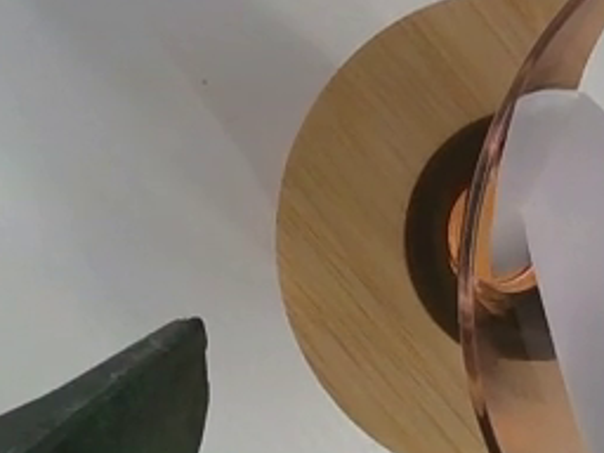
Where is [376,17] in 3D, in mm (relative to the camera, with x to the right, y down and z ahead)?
(29, -80, 350)

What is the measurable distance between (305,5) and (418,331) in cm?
18.1

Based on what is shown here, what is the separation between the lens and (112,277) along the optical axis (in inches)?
13.53

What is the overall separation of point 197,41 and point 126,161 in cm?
5.1

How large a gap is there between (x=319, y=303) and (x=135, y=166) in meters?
0.159

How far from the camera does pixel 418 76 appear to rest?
21.1 cm

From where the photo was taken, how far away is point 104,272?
1.128 ft

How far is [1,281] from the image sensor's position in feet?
1.125

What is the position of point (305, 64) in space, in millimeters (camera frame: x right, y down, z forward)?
(2, -60, 349)

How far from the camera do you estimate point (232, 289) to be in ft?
1.130

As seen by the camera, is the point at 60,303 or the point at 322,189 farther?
the point at 60,303

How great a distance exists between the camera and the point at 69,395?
0.373 ft

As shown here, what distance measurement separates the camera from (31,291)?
0.343 meters

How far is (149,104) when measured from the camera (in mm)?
347

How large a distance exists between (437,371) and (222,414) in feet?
0.499

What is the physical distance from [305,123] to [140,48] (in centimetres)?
15.7

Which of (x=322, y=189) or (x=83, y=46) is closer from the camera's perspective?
(x=322, y=189)

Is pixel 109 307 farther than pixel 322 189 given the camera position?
Yes

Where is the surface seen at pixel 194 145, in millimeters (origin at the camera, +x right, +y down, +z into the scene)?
(-39, -29, 346)

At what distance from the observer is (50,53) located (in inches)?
13.64

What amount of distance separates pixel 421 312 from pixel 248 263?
14.6cm
